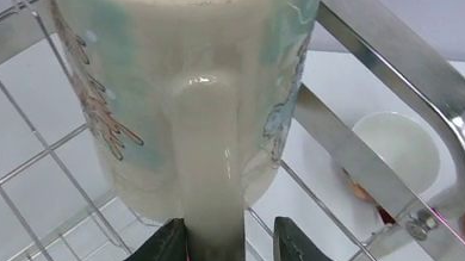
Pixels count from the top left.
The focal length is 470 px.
The gripper must shift which way to line up with the rack at (411, 86), left or right?
[1] right
[2] left
Answer: [1]
Looking down the gripper's axis, how far ahead of the tips is the tall beige mug at (185, 26)? [centimeters]
Answer: 0.6 centimeters
What's the horizontal offset of the tall beige mug at (185, 26) from the tool tip in this view? [centimeters]
Answer: 1.0 centimeters to the left
After a 10 centimeters push forward along its pointing axis, is the end effector still shy of the rack at (411, 86)?
[1] Yes
[2] No
Answer: [2]
